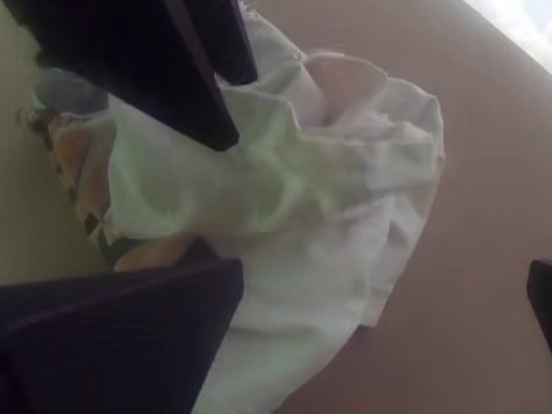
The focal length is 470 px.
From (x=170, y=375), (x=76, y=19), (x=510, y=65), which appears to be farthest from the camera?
(x=510, y=65)

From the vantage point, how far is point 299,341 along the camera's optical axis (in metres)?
0.256

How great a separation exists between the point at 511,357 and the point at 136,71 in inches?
12.08

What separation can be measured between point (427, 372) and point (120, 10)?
0.285m

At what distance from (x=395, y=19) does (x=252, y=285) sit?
0.939ft

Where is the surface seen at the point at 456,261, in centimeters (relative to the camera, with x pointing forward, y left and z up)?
(32.5, -13.1, -4.2)

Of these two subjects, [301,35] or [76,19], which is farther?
[301,35]

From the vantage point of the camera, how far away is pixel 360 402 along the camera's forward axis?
0.961ft

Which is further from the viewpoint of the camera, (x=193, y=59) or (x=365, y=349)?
(x=365, y=349)

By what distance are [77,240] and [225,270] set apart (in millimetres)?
263

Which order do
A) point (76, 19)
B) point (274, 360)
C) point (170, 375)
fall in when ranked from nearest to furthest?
point (170, 375)
point (76, 19)
point (274, 360)

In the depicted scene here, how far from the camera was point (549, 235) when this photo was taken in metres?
0.331

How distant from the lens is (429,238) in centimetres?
33.1

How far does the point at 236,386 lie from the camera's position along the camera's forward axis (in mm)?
252

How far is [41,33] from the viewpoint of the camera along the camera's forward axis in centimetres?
16.0

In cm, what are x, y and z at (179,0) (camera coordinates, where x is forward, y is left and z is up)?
(15.5, 3.8, 7.2)

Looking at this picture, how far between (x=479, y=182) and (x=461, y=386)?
161 millimetres

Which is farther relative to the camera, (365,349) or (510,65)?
(510,65)

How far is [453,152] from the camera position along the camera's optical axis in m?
0.354

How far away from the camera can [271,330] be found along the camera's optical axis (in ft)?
0.841

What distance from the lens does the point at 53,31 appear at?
0.158 metres

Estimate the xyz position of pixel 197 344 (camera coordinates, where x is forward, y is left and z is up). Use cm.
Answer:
(8.9, 1.6, -2.7)

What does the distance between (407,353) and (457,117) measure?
0.199m
